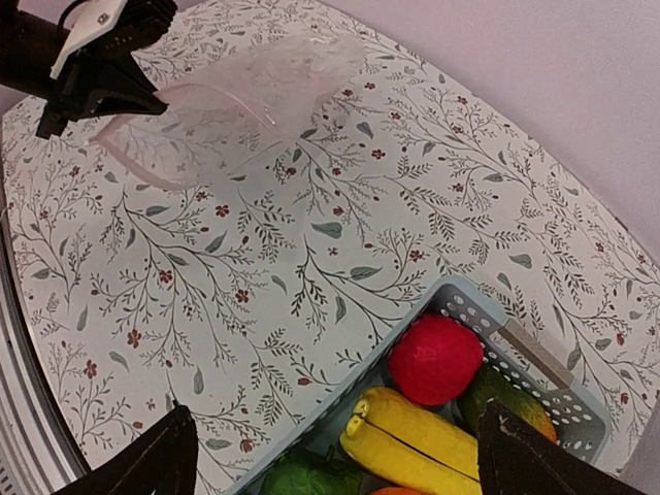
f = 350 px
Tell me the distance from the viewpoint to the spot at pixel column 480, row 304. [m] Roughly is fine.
0.25 m.

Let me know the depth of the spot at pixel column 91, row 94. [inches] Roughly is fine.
8 in.

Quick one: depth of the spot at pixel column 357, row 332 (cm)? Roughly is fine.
32 cm.

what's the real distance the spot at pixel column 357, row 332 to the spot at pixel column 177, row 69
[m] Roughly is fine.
0.51 m.

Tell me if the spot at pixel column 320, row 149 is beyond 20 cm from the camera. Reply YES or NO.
YES.

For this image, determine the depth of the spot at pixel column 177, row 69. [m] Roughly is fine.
0.51 m.

